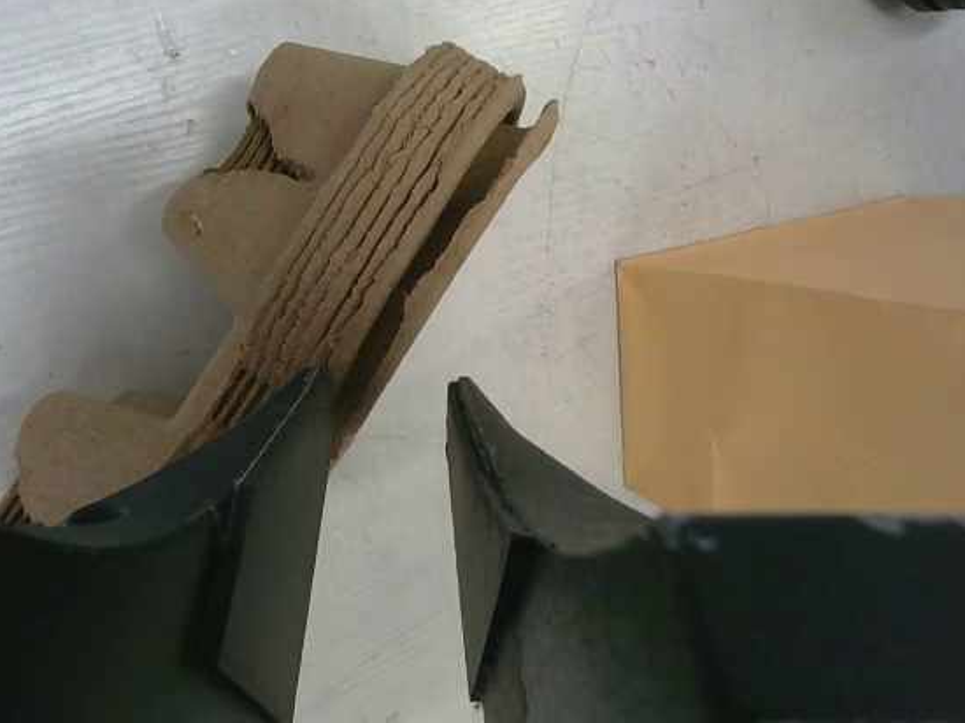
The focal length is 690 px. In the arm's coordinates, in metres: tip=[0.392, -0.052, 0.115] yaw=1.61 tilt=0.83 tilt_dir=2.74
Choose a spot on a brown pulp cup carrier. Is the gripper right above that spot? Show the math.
Brown pulp cup carrier: pixel (369, 171)
Going straight down, the gripper lands at: (375, 381)
Error right in the picture ~ 0.000 m
Error up in the picture ~ 0.047 m
Picture right, in the arm's axes = (cos(yaw), sin(yaw)) = (cos(1.61), sin(1.61)) = (-0.039, 0.999)
Picture up, in the arm's axes = (-sin(yaw), cos(yaw)) = (-0.999, -0.039)
Move = error right * picture right + error up * picture up = 0.000 * (-0.039, 0.999) + 0.047 * (-0.999, -0.039) = (-0.047, -0.002) m
New position = tip + move = (0.392, -0.052) + (-0.047, -0.002) = (0.345, -0.054) m
Distance to move = sqrt((-0.047)**2 + (-0.002)**2) = 0.047 m
Lined up (within 0.02 m)? 0.047 >= 0.02, so no
